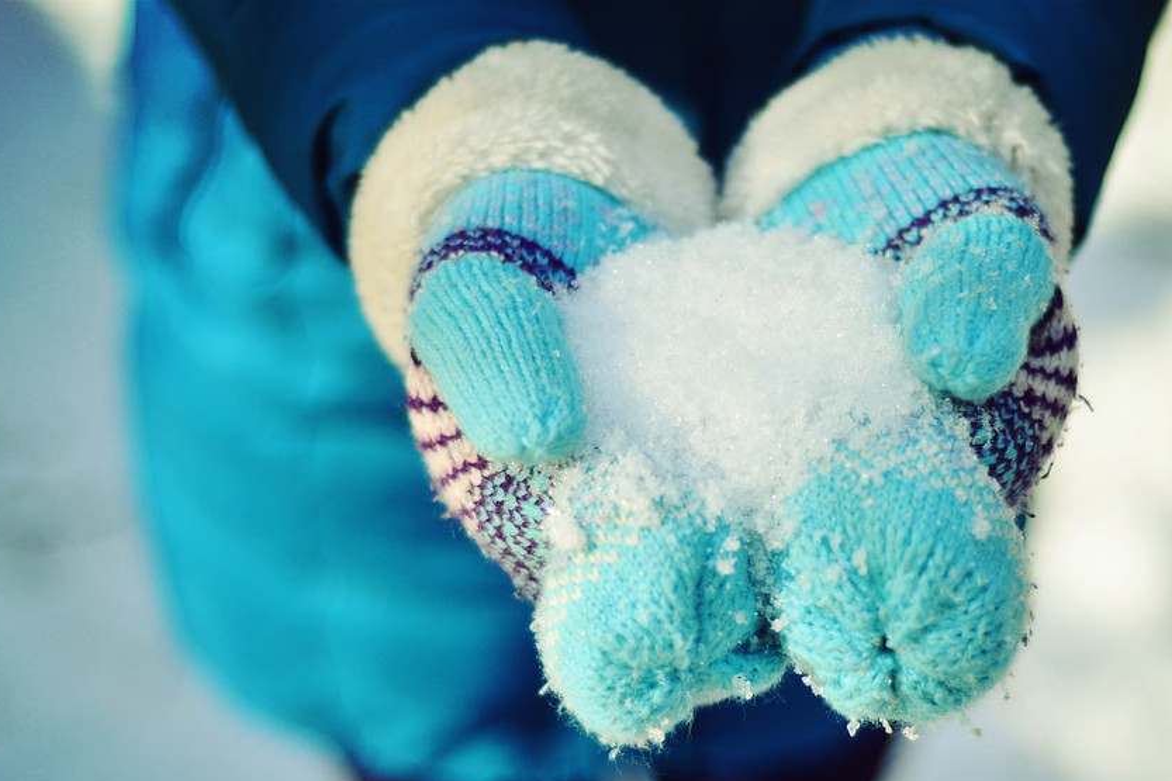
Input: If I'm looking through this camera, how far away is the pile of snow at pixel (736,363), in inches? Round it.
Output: about 14 in
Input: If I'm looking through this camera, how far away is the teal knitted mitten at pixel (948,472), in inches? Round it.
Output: about 13 in
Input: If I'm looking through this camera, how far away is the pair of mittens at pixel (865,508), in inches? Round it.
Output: about 13 in
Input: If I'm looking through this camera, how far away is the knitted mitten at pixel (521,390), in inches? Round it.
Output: about 13 in
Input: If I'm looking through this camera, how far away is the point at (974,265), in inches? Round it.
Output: about 13 in
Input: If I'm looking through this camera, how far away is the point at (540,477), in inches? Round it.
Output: about 13 in
